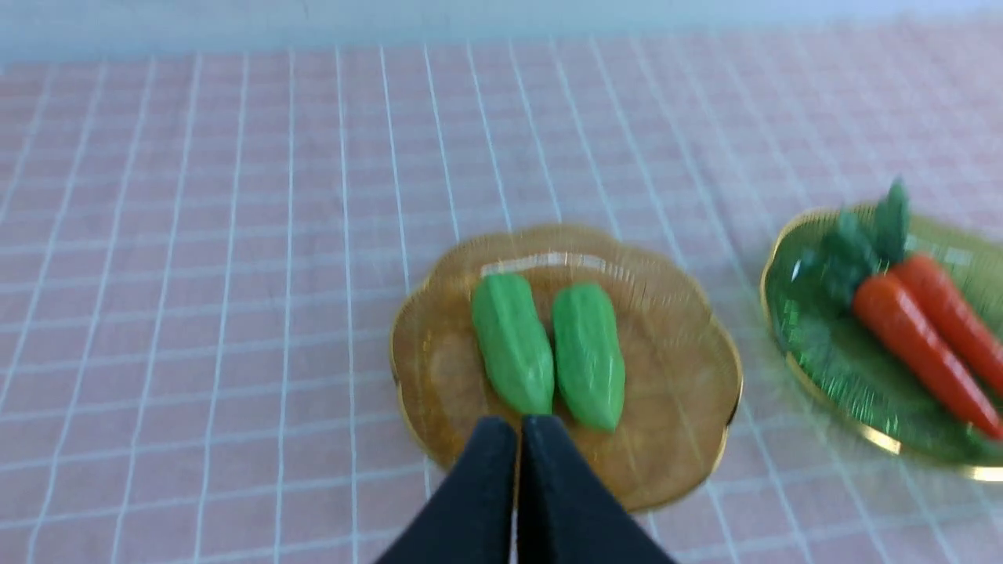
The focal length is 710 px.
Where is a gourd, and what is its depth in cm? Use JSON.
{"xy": [513, 341], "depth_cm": 46.2}
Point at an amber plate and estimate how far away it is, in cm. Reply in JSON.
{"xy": [653, 459], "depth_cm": 45.1}
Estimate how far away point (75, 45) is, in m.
0.693
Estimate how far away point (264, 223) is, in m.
0.576
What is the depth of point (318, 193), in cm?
59.9
